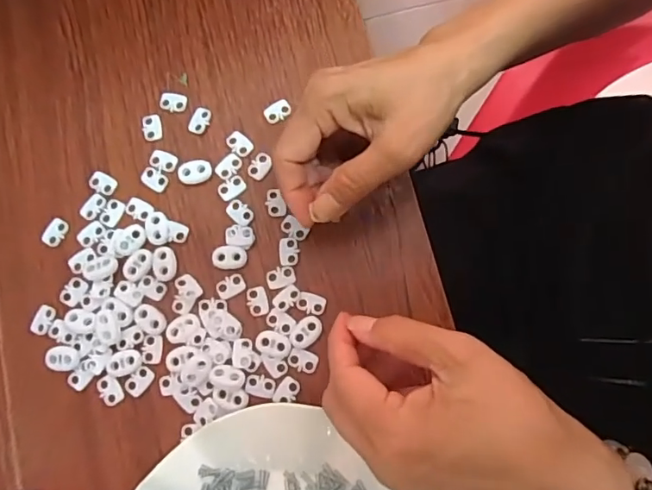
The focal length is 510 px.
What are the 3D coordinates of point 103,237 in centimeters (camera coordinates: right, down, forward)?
(-15.0, -0.5, 34.8)

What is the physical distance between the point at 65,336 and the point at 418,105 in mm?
263

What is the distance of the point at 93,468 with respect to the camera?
12.74 inches

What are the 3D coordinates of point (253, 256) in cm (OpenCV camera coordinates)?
(-4.8, 0.8, 34.2)

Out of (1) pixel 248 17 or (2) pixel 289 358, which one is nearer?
(2) pixel 289 358

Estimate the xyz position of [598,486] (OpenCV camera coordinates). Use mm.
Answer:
(118, 104, 222)

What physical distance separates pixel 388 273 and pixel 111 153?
8.28 inches

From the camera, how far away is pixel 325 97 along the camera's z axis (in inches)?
10.64

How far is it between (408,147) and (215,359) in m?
0.18

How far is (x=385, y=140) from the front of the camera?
0.902ft

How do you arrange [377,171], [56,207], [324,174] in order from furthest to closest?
[56,207]
[324,174]
[377,171]

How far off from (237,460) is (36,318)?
16.2 centimetres

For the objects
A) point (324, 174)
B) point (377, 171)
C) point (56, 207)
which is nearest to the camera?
point (377, 171)

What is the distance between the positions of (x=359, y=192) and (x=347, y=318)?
0.227ft

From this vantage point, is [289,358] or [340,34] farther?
[340,34]

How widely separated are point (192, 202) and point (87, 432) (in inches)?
6.38

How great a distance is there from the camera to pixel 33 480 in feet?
1.06

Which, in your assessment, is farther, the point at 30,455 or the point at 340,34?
the point at 340,34

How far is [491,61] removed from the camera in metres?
0.29

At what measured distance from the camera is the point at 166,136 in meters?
0.36

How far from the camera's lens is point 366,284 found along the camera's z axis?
13.34 inches

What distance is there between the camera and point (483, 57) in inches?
11.29

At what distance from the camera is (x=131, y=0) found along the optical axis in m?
0.39
